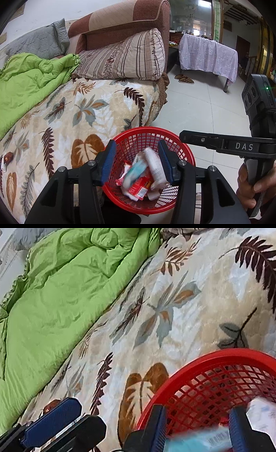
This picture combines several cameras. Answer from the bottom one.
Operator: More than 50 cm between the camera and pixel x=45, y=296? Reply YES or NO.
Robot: YES
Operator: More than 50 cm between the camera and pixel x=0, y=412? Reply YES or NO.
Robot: YES
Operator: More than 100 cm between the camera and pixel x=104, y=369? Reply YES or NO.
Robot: NO
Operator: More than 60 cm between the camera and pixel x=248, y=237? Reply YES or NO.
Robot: NO
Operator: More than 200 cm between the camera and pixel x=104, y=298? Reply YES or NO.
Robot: NO
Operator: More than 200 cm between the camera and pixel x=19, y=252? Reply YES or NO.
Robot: NO
